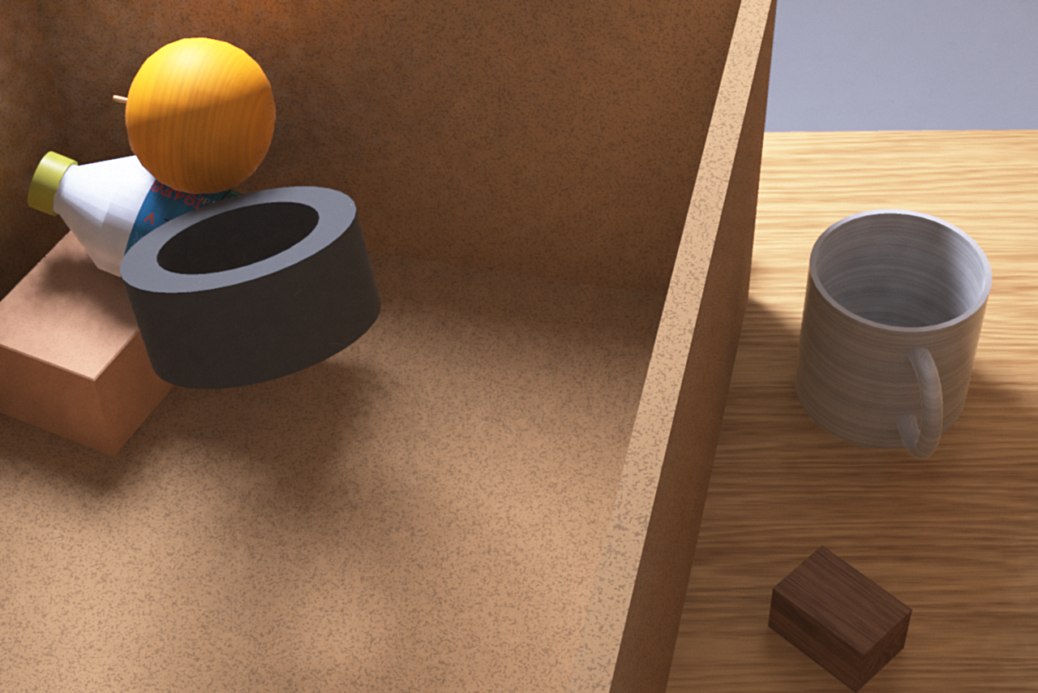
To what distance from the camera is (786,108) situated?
8.158 feet

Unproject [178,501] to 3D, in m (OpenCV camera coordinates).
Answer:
(-0.170, 0.077, 0.927)

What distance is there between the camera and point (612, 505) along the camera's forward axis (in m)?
0.920

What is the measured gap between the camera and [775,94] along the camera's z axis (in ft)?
8.229

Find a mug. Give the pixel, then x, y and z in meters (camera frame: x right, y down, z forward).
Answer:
(884,363), at (0.178, 0.008, 0.905)

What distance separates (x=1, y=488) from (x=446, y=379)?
234 millimetres

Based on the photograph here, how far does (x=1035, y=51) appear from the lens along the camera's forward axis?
2566 mm

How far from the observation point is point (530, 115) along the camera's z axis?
95.8 cm

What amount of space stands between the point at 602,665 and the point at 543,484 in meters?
0.340

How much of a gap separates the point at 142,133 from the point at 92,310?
0.111 meters

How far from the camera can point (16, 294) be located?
95.2 centimetres

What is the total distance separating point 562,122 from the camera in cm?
95.6

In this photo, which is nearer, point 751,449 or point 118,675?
point 118,675

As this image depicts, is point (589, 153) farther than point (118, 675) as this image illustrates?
Yes

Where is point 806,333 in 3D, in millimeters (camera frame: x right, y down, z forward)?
(145, -7, 940)

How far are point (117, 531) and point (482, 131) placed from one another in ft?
0.908

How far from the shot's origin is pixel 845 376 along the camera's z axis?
3.027 ft

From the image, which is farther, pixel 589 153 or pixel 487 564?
pixel 589 153
